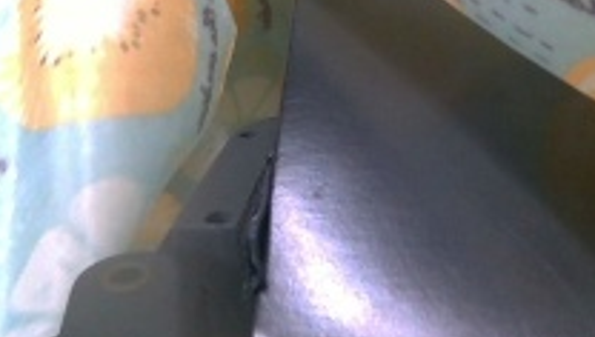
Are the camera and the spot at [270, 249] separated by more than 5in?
no

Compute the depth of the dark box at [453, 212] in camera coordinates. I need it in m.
approximately 0.079m

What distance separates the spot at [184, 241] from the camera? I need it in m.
approximately 0.075m

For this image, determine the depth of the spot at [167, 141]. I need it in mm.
approximately 101mm

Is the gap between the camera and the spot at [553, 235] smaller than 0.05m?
no

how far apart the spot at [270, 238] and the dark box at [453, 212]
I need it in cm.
approximately 2.3cm

